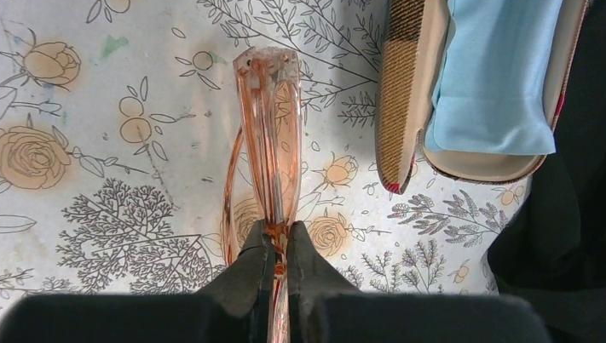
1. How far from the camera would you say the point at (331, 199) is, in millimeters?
The camera is 206 mm from the point at (331, 199).
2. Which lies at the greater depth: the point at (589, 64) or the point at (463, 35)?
The point at (589, 64), by depth.
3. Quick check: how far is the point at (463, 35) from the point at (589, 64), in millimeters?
The distance is about 112 mm.
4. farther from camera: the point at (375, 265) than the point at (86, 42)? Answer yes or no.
yes
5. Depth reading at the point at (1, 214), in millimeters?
Looks like 145 mm.
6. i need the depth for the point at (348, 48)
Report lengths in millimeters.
185 mm from the camera.
